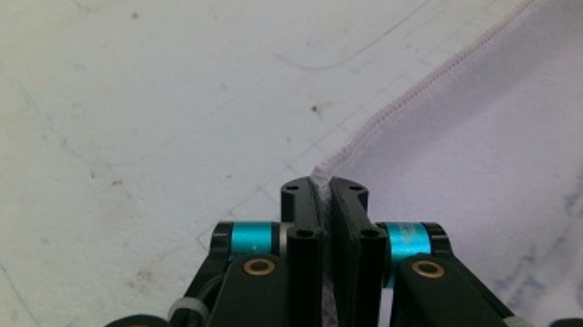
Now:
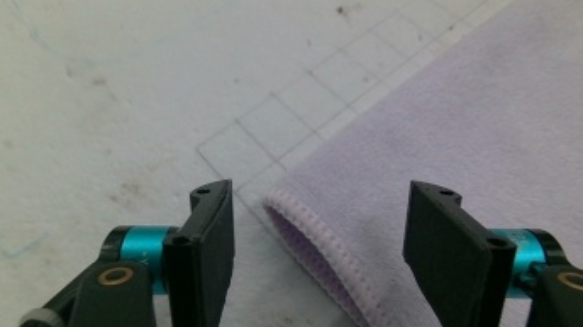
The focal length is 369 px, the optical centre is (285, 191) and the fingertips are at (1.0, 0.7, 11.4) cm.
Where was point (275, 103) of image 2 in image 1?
[261, 195]
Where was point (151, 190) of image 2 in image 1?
[161, 276]
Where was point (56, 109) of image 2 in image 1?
[83, 208]
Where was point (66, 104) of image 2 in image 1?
[91, 203]
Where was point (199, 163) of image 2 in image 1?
[199, 251]
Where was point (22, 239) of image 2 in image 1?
[58, 323]
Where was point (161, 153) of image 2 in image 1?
[169, 243]
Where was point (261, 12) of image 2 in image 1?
[249, 113]
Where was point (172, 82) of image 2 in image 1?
[176, 179]
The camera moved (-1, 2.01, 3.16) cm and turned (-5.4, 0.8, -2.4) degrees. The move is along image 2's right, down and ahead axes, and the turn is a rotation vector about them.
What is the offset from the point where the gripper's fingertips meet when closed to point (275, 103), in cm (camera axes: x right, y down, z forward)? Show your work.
In image 1: (261, 195)
Lens distortion: small
Without the rotation = (261, 195) rotated by (5.4, -0.8, 2.4) degrees = (256, 159)
Parallax in y = 159 - 103 = 56 px
Pixels from centre = 159 - 191 = -32 px
Depth = (focal length × move down - pixels from centre × move ahead) / parallax = (369 × 2.01 - (-32) × 3.16) / 56 = (741.69 - (-101.12)) / 56 = 842.81 / 56 = 15.1 cm
Right of the camera = (x - centre x) × depth / focal length = (275 - 285) × 15.1 / 369 = -0.4 cm
Down from the camera = (y - centre y) × depth / focal length = (103 - 191) × 15.1 / 369 = -3.6 cm
Offset = (right, down, depth) - fingertips = (-0.4, -3.6, 15.1) - (1.0, 0.7, 11.4) = (-1.4, -4.3, 3.7) cm
Between the fingers? no
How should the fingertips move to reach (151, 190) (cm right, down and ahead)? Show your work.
In image 1: (161, 276)
Lens distortion: small
Without the rotation = (161, 276) rotated by (5.4, -0.8, 2.4) degrees = (155, 235)
Parallax in y = 235 - 190 = 45 px
Pixels from centre = 235 - 191 = 44 px
Depth = (focal length × move down - pixels from centre × move ahead) / parallax = (369 × 2.01 - 44 × 3.16) / 45 = (741.69 - 139.04) / 45 = 602.65 / 45 = 13.4 cm
Right of the camera = (x - centre x) × depth / focal length = (151 - 285) × 13.4 / 369 = -4.9 cm
Down from the camera = (y - centre y) × depth / focal length = (190 - 191) × 13.4 / 369 = 0.0 cm
Offset = (right, down, depth) - fingertips = (-4.9, 0.0, 13.4) - (1.0, 0.7, 11.4) = (-5.9, -0.7, 2.0) cm
Between the fingers? no
